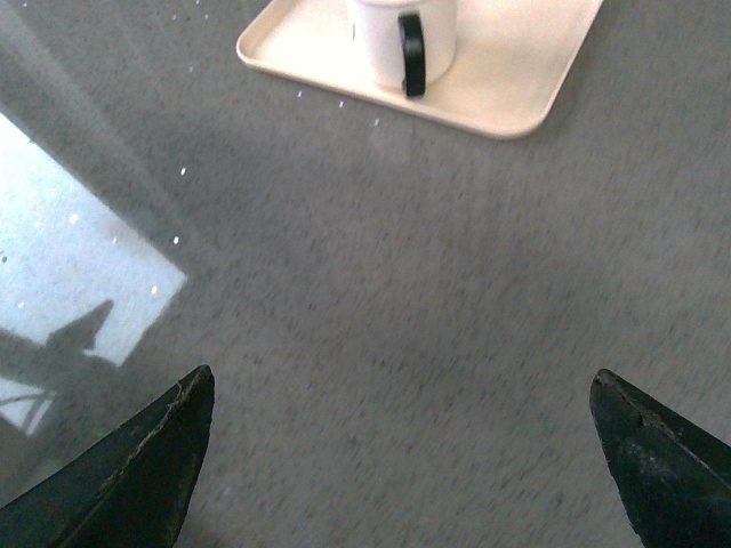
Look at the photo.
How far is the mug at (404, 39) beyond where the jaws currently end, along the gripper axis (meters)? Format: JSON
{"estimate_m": 0.292}
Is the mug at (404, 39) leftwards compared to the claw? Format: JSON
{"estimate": false}
